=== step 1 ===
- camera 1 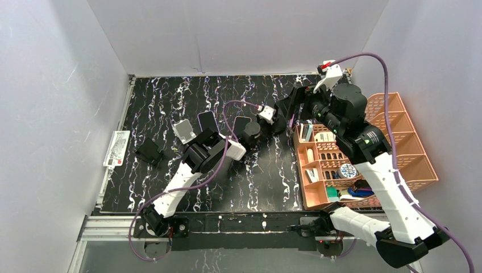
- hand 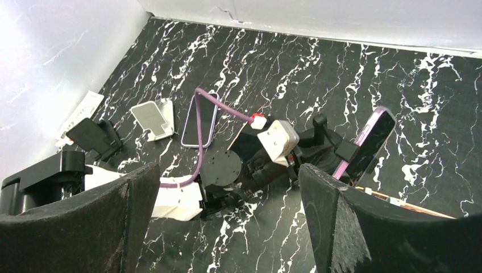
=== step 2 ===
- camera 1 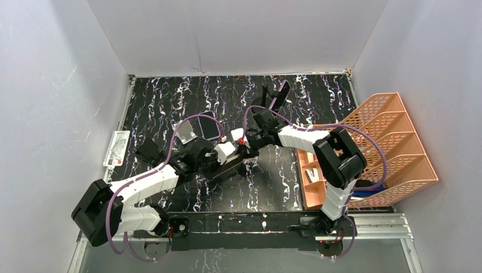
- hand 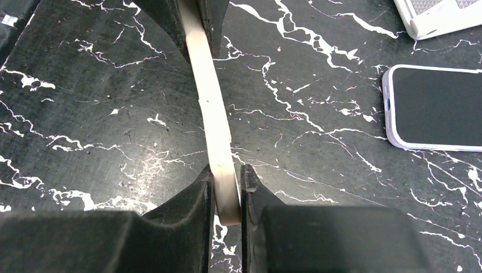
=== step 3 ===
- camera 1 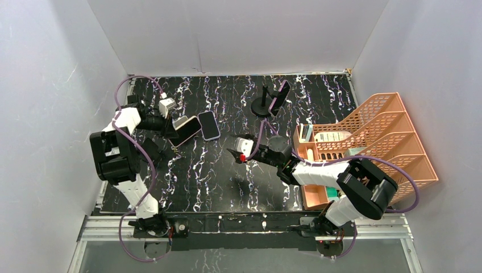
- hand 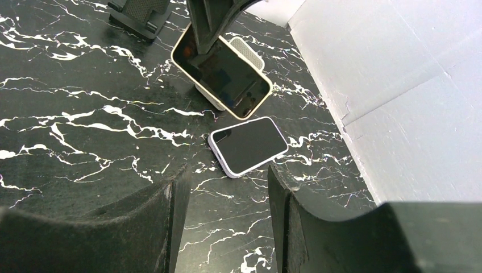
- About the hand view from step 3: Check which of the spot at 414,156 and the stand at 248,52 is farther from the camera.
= spot at 414,156
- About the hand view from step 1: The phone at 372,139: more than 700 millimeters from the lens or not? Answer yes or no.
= No.
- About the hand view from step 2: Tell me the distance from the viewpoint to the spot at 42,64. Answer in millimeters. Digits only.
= 201
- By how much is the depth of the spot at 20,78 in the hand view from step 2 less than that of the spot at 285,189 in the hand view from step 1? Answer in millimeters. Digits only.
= 304
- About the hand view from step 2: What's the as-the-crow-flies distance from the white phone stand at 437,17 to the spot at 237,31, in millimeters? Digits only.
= 179
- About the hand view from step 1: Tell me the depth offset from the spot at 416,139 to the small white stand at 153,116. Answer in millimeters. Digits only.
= 117
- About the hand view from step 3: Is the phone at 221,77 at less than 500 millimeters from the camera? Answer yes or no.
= Yes.
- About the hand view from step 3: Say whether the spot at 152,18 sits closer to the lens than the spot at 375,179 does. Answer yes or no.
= Yes.
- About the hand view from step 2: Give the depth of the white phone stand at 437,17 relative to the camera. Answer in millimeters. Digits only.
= 217
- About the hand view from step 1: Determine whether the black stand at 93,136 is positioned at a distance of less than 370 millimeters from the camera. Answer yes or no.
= No.
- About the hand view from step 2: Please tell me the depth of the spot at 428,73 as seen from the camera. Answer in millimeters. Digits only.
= 222
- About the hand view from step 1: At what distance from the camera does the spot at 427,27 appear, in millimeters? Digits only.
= 527
